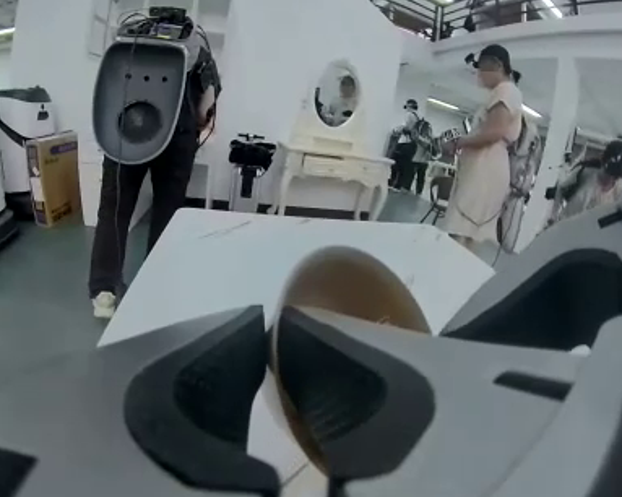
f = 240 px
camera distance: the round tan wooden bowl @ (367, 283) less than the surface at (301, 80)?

yes

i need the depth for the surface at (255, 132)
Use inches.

76.0

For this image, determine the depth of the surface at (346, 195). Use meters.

2.565

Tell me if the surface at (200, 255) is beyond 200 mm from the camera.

yes

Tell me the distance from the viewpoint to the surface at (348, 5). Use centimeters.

161.0

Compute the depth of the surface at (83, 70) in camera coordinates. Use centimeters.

111.4

